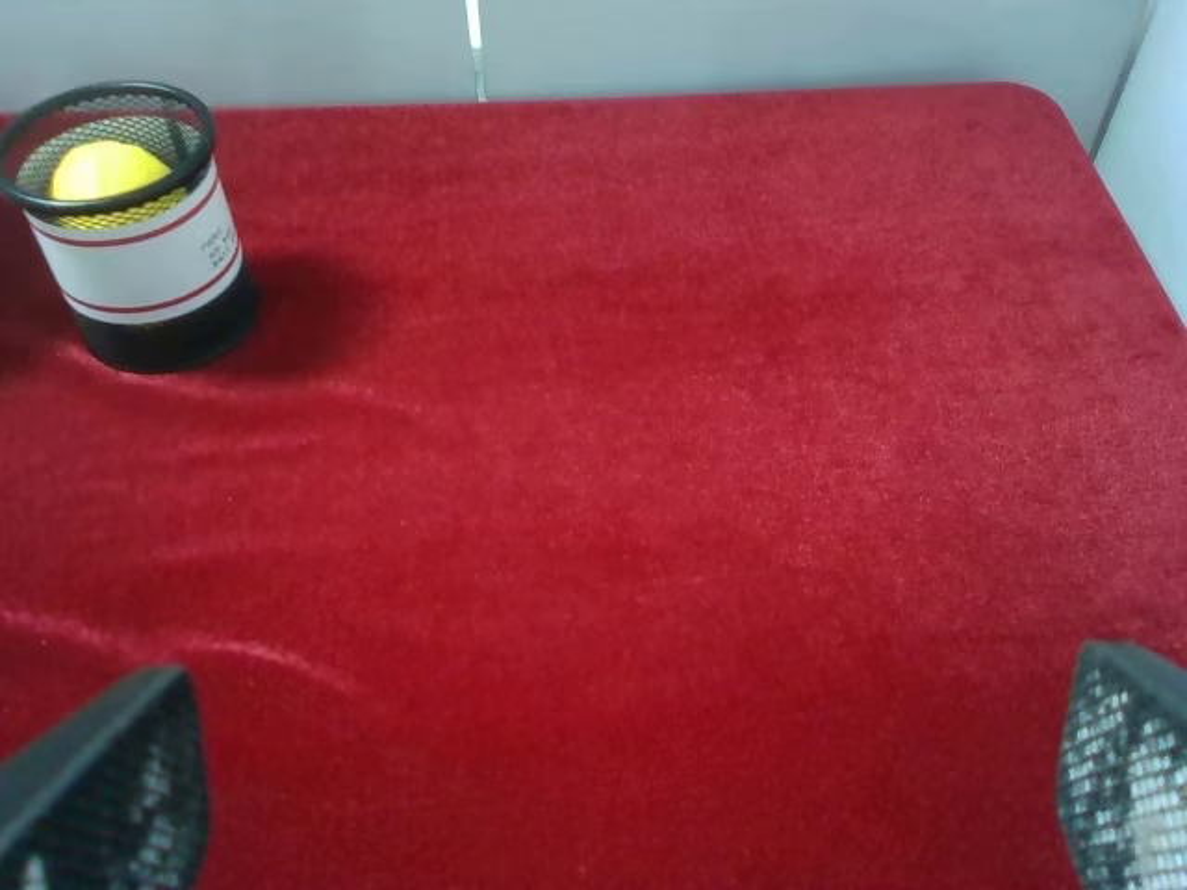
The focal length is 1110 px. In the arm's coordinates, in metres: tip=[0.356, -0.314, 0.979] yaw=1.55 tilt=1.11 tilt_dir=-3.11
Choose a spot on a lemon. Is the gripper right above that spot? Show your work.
Lemon: at (108, 171)
Spot straight below the gripper: below the picture
Gap right in the picture ≈ -0.218 m
Gap up in the picture ≈ 0.339 m
Picture right, in the arm's axes = (cos(yaw), sin(yaw)) = (cos(1.55), sin(1.55)) = (0.021, 1.000)
Picture up, in the arm's axes = (-sin(yaw), cos(yaw)) = (-1.000, 0.021)
Move = gap right × picture right + gap up × picture up = -0.218 × (0.021, 1.000) + 0.339 × (-1.000, 0.021) = (-0.344, -0.211) m
New position = tip + move = (0.356, -0.314) + (-0.344, -0.211) = (0.012, -0.525) m
Distance to move = √((-0.344)² + (-0.211)²) = 0.404 m
Lined up (within 0.02 m)? 0.404 ≥ 0.02, so no
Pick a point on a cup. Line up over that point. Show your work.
Cup: at (140, 258)
Spot straight below the gripper: below the picture
Gap right in the picture ≈ -0.204 m
Gap up in the picture ≈ 0.305 m
Picture right, in the arm's axes = (cos(yaw), sin(yaw)) = (cos(1.55), sin(1.55)) = (0.021, 1.000)
Picture up, in the arm's axes = (-sin(yaw), cos(yaw)) = (-1.000, 0.021)
Move = gap right × picture right + gap up × picture up = -0.204 × (0.021, 1.000) + 0.305 × (-1.000, 0.021) = (-0.309, -0.198) m
New position = tip + move = (0.356, -0.314) + (-0.309, -0.198) = (0.047, -0.512) m
Distance to move = √((-0.309)² + (-0.198)²) = 0.367 m
Lined up before the move (within 0.02 m)? 0.367 ≥ 0.02, so no
